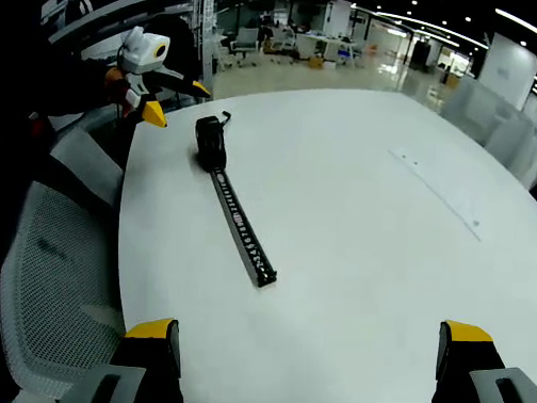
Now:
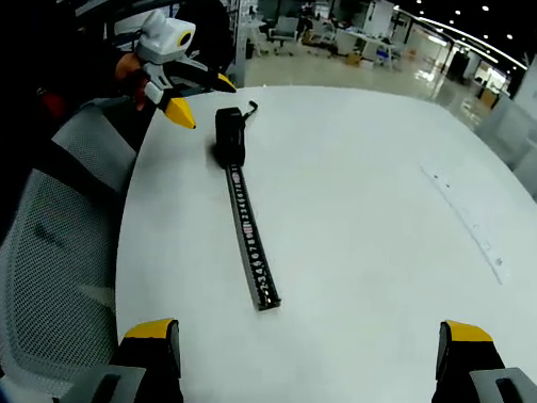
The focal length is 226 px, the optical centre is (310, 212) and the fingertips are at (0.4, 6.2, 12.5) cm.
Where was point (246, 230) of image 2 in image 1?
[237, 222]
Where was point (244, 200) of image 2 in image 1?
[231, 196]
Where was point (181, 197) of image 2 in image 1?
[171, 200]
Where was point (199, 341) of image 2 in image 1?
[199, 342]
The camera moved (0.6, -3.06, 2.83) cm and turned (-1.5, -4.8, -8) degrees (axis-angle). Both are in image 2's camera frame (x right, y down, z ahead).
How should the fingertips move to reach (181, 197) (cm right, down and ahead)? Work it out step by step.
Match in image 1: (171, 200)
Lens distortion: too large to triangulate
Depth ≈ 29.4 cm
Right of the camera ≈ -19.0 cm
Down from the camera ≈ -2.1 cm
From the fingertips = (right, down, depth) − fingertips = (-19.0, -2.1, 29.4) − (0.4, 6.2, 12.5) = (-19.4, -8.3, 16.9) cm
Would the fingertips close on that exact spot? no
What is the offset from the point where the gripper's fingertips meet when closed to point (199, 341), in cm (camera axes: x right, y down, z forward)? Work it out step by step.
Match in image 1: (199, 342)
Lens distortion: too large to triangulate
Depth ≈ 18.8 cm
Right of the camera ≈ -11.6 cm
Down from the camera ≈ 13.6 cm
From the fingertips = (right, down, depth) − fingertips = (-11.6, 13.6, 18.8) − (0.4, 6.2, 12.5) = (-12.0, 7.4, 6.3) cm
Would the fingertips close on that exact spot? no
